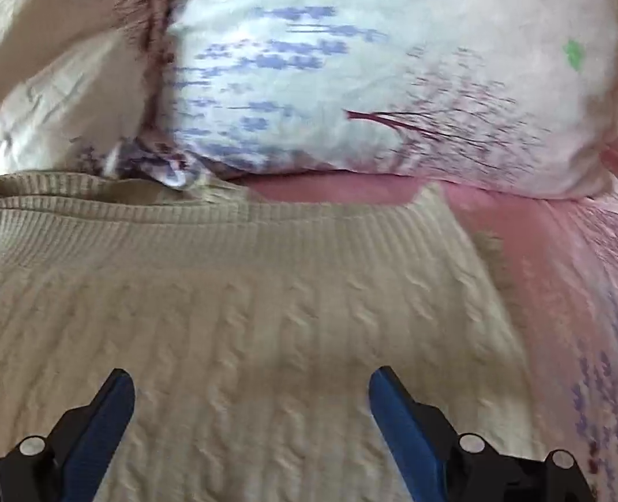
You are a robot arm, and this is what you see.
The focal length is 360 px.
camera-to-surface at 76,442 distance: 5.9 cm
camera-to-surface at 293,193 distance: 24.1 cm
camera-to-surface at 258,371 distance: 13.1 cm
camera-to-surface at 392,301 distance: 15.8 cm
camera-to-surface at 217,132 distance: 22.4 cm
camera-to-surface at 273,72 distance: 19.9 cm
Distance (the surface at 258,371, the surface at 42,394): 9.8 cm
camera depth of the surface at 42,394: 11.1 cm
